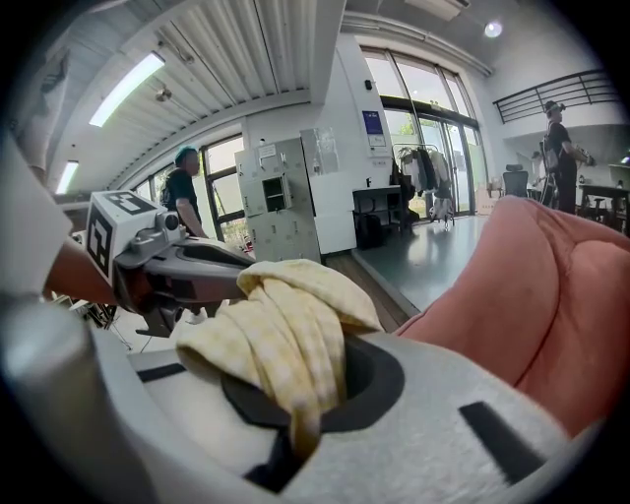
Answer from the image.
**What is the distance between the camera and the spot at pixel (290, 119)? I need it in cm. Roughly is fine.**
Estimated at 198 cm.

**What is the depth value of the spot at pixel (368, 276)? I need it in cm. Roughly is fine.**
Looks like 134 cm.

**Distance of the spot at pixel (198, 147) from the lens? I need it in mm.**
2140 mm from the camera.

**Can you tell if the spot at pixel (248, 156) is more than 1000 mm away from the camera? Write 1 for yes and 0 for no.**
1

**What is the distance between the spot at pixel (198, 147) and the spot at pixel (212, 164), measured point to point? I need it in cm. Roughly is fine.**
Looks like 52 cm.

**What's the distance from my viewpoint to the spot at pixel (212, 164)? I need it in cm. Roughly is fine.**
I'd estimate 234 cm.

